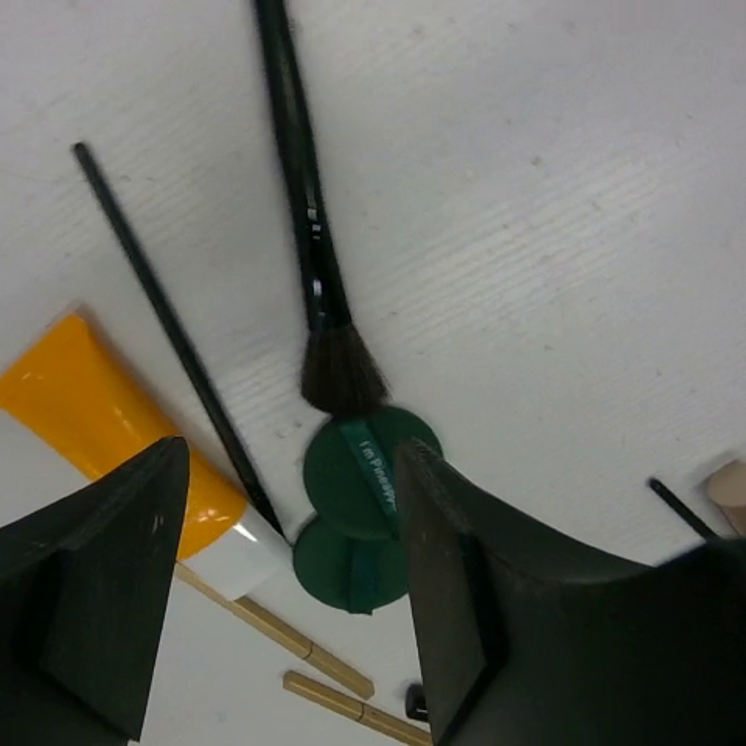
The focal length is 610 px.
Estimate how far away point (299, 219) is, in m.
0.183
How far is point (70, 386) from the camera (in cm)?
20.0
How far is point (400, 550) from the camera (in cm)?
23.9
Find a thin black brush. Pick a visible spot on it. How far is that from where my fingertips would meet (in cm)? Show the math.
Where the fingertips would meet: pixel (287, 448), depth ~ 14.9 cm
Thin black brush: pixel (174, 330), depth ~ 20.1 cm
Ahead = object depth - fingertip depth = 20.1 - 14.9 = 5.2 cm
Right of the fingertips ~ -3.9 cm
Down from the fingertips ~ -3.3 cm
Total distance = sqrt(ahead**2 + right**2 + down**2) = sqrt(5.2**2 + (-3.9)**2 + (-3.3)**2) = 7.3 cm
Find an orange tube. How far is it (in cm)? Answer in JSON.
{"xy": [67, 389], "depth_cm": 20.1}
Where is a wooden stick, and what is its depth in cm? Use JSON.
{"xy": [247, 610], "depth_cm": 25.0}
